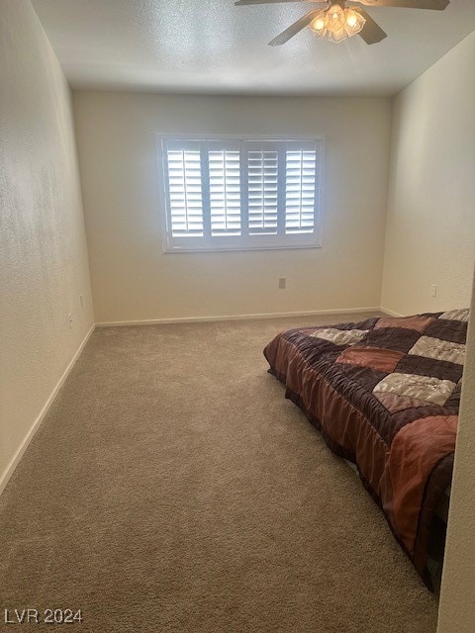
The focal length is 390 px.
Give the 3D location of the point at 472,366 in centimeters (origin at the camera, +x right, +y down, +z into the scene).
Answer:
(43, 9, 71)

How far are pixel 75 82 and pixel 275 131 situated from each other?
2121mm

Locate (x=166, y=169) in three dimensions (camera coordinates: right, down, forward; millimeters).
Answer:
(-785, -1629, 4285)

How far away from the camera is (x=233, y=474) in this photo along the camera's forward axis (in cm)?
184

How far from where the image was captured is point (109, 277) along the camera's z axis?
4426 millimetres

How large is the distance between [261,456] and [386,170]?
4.04 m

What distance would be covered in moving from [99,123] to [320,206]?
8.58ft

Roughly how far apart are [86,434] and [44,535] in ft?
2.47

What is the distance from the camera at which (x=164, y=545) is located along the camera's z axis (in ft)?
4.72

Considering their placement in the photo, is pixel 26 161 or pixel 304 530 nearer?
pixel 304 530

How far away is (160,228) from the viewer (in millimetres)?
4402

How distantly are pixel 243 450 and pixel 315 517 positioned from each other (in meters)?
0.56

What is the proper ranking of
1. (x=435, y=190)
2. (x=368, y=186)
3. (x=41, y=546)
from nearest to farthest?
(x=41, y=546) → (x=435, y=190) → (x=368, y=186)

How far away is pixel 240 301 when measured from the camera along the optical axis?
473 centimetres

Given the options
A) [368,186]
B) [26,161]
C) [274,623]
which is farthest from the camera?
[368,186]

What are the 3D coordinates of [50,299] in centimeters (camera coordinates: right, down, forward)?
(-133, -12, 275)

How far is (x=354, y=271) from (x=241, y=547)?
4.03 m

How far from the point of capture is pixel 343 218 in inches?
186

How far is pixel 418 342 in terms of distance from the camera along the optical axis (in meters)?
2.31

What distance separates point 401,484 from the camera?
135cm

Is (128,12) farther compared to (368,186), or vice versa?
(368,186)

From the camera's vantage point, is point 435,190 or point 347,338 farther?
point 435,190

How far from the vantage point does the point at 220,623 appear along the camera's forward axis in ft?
3.80
